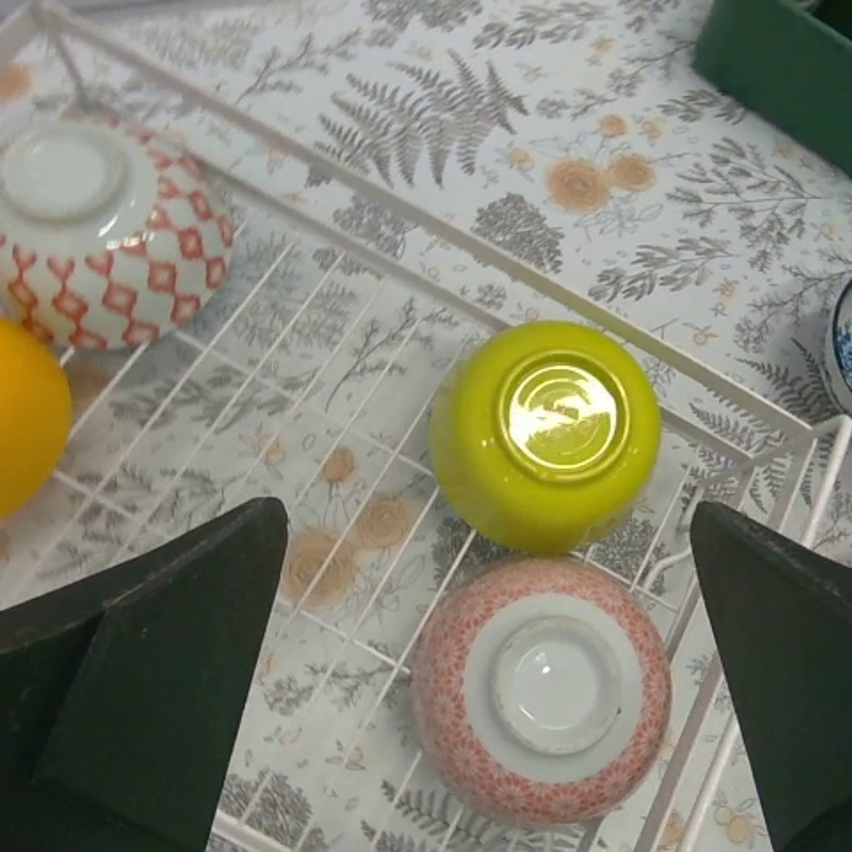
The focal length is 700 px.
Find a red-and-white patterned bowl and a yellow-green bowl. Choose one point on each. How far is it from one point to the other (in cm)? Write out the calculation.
Red-and-white patterned bowl: pixel (540, 666), depth ≈ 26.1 cm
Yellow-green bowl: pixel (545, 425), depth ≈ 29.3 cm
Offset across the image ≈ 9.1 cm
Depth offset = 29.3 - 26.1 = 3.2 cm
Total distance = √(offset across the image² + depth offset²) = √(9.1² + 3.2²) = 9.6 cm
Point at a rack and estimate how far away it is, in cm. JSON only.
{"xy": [291, 394], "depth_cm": 38.2}
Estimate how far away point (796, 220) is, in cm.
47.1
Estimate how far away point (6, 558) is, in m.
0.337
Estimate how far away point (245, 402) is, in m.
0.377
